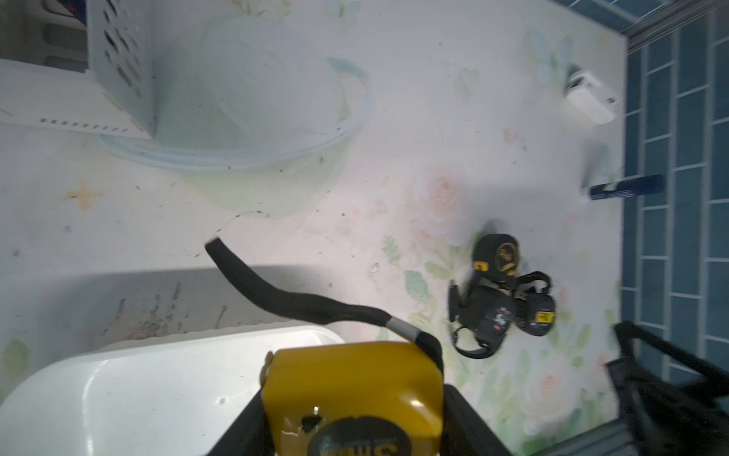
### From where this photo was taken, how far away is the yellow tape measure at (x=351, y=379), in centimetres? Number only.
7.1

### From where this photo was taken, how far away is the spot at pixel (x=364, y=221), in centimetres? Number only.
31.1

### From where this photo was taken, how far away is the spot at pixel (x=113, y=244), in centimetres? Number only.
22.6

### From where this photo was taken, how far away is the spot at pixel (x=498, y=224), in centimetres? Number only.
39.1

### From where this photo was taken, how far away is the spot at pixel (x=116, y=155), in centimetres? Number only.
22.5

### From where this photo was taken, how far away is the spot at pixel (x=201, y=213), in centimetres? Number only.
24.9

